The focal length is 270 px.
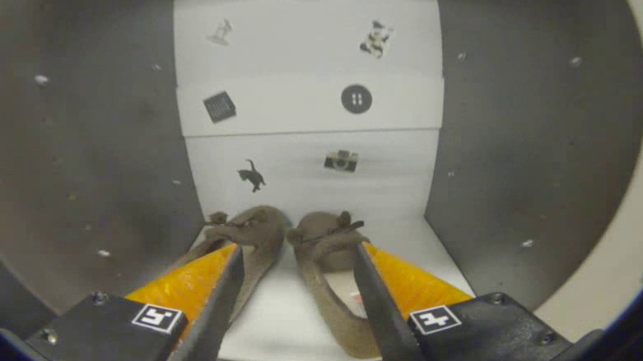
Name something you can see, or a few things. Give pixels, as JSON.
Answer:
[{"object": "shoe cabinet", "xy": [51, 118]}]

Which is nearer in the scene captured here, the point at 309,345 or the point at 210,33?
the point at 309,345

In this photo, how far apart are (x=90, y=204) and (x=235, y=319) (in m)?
0.184

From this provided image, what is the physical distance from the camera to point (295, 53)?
28.2 centimetres

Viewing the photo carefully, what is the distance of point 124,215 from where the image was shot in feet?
0.667

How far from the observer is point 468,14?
194 mm

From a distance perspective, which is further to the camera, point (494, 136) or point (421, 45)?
point (421, 45)

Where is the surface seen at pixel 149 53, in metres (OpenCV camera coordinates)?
(-0.189, -0.157, 0.221)

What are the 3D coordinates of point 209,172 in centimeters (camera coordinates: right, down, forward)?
(-15.6, -1.1, 35.4)

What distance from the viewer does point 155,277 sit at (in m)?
0.240

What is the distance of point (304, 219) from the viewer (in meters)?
0.372

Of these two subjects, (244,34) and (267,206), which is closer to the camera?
(244,34)

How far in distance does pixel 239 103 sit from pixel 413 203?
0.957 feet

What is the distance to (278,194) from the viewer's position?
372mm

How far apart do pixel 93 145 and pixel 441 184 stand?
1.282ft

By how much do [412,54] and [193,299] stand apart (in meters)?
0.342

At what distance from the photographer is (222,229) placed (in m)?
0.272

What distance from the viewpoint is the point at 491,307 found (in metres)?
0.073
